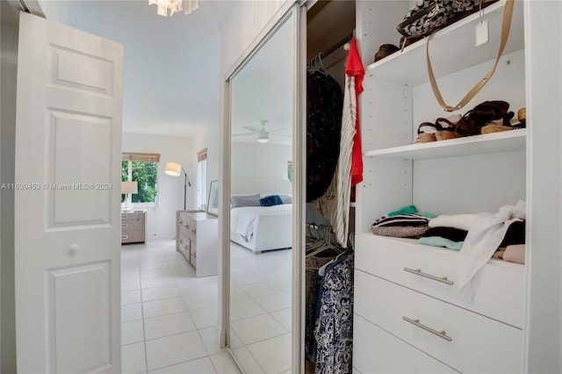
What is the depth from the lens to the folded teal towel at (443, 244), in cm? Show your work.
Edges: (419, 238), (462, 246)
True size parallel to the image plane ≈ 14.0 cm
Size in pixels = sqrt((462 - 419)^2 + (246 - 238)^2) = 44 px
Focal length ≈ 260 px
Distance from the camera = focal length * true size / size in pixels = 260 * 14.0 / 44 = 82.7 cm
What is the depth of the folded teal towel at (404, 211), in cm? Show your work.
Edges: (387, 214), (417, 211)
True size parallel to the image plane ≈ 13.5 cm
Size in pixels = sqrt((417 - 387)^2 + (214 - 211)^2) = 30 px
Distance from the camera = focal length * true size / size in pixels = 260 * 13.5 / 30 = 117.0 cm
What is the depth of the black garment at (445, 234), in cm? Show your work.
Edges: (425, 230), (466, 236)
True size parallel to the image plane ≈ 13.3 cm
Size in pixels = sqrt((466 - 425)^2 + (236 - 230)^2) = 41 px
Distance from the camera = focal length * true size / size in pixels = 260 * 13.3 / 41 = 84.3 cm
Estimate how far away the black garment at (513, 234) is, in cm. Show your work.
Edges: (525, 220), (499, 247)
True size parallel to the image plane ≈ 9.9 cm
Size in pixels = sqrt((525 - 499)^2 + (247 - 220)^2) = 37 px
Distance from the camera = focal length * true size / size in pixels = 260 * 9.9 / 37 = 69.6 cm
